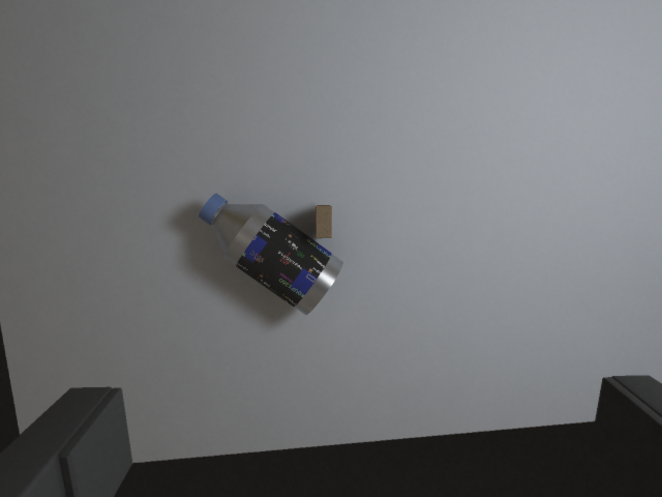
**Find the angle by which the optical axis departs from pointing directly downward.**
7 deg

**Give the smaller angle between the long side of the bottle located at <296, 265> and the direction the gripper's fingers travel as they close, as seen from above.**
37 deg

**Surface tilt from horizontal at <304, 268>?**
17 deg

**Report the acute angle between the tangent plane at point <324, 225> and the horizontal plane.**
0 deg

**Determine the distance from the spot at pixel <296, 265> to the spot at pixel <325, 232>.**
0.042m

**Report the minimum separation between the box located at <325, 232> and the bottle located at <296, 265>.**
0.006m

